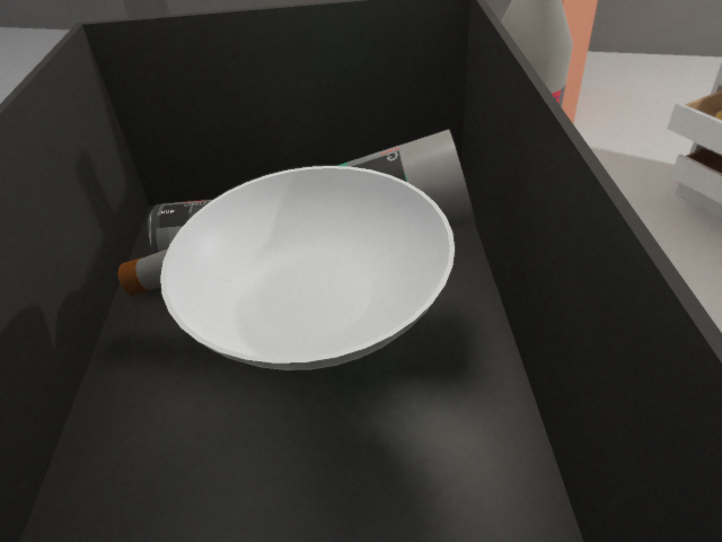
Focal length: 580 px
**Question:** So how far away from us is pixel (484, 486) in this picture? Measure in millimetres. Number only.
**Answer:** 412

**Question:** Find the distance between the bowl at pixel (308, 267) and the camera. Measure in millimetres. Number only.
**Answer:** 414

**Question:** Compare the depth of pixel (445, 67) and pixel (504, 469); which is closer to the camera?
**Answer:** pixel (504, 469)

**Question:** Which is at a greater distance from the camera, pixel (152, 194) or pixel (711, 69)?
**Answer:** pixel (711, 69)

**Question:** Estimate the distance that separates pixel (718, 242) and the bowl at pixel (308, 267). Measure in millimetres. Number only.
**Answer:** 1523

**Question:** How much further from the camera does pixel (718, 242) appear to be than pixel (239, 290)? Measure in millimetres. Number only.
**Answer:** 1160

